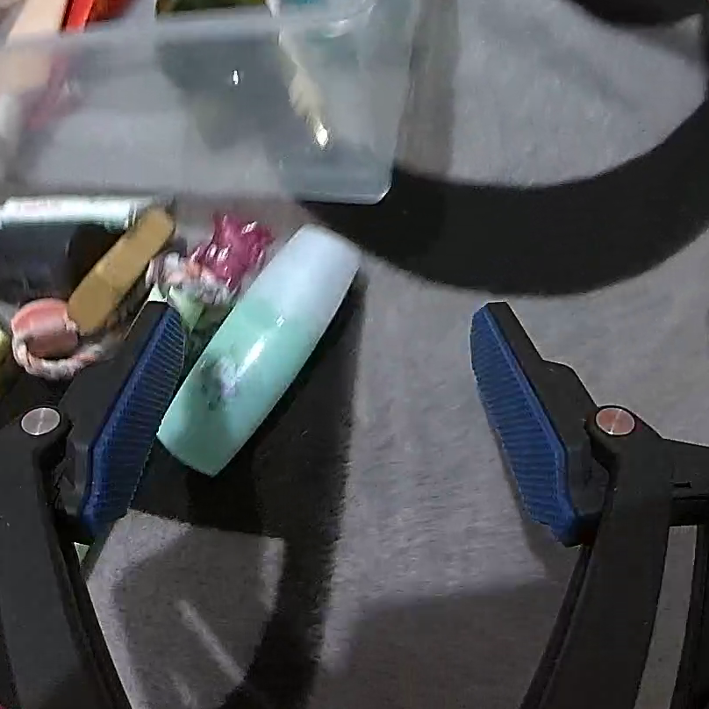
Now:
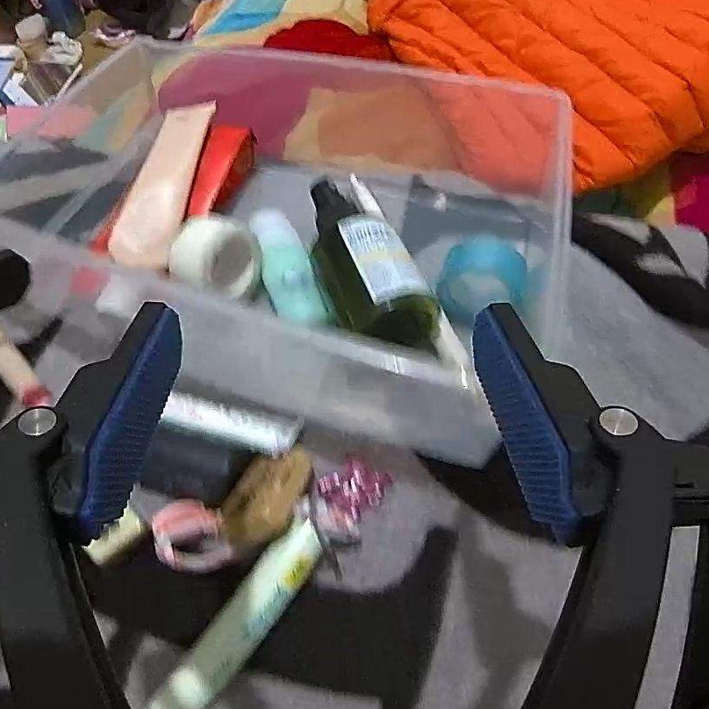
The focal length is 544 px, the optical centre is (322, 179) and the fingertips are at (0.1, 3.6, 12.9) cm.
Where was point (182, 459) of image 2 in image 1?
[27, 247]
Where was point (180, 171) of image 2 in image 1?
[56, 4]
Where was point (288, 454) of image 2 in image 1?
[139, 217]
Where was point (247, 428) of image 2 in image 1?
[104, 207]
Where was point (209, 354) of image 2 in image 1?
[75, 146]
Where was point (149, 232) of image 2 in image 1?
[28, 61]
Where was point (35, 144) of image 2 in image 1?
out of view
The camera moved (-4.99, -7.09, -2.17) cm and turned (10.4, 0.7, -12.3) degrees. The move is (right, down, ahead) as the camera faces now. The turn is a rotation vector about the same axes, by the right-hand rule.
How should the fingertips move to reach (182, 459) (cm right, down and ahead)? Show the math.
In image 1: (27, 247)
Lens distortion: too large to triangulate
Depth by eye ≈ 17.1 cm
Right of the camera ≈ -5.0 cm
Down from the camera ≈ 10.0 cm
Offset = (right, down, depth) - fingertips = (-5.0, 10.0, 17.1) - (0.1, 3.6, 12.9) = (-5.1, 6.4, 4.2) cm
Is that point where the fingertips would close? no
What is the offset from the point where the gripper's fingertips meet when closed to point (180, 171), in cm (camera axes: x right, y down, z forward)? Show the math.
In image 1: (56, 4)
Lens distortion: too large to triangulate
Depth by eye ≈ 28.4 cm
Right of the camera ≈ -7.6 cm
Down from the camera ≈ -0.4 cm
Offset = (right, down, depth) - fingertips = (-7.6, -0.4, 28.4) - (0.1, 3.6, 12.9) = (-7.7, -4.0, 15.5) cm
Is that point where the fingertips would close? no
